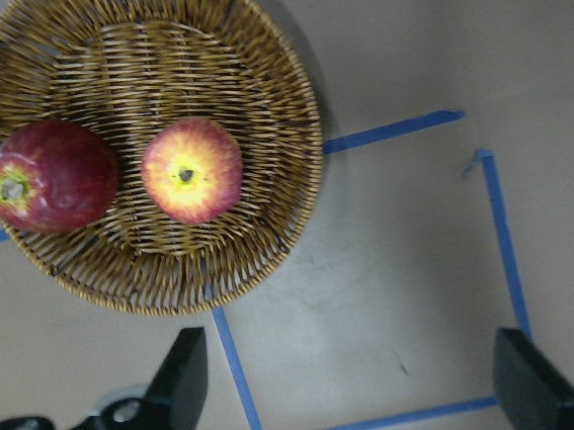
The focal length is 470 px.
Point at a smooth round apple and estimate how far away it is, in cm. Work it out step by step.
Location: (191, 166)
Edges: (166, 128), (222, 213)
Apparent size = √((222 − 166)² + (213 − 128)²) = 102 px
Physical size ≈ 6.7 cm
Distance from the camera = focal length × physical size ÷ apparent size = 470 × 6.7 ÷ 102 = 30.9 cm
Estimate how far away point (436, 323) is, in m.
0.393
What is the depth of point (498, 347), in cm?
13.5
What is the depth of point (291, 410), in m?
0.421
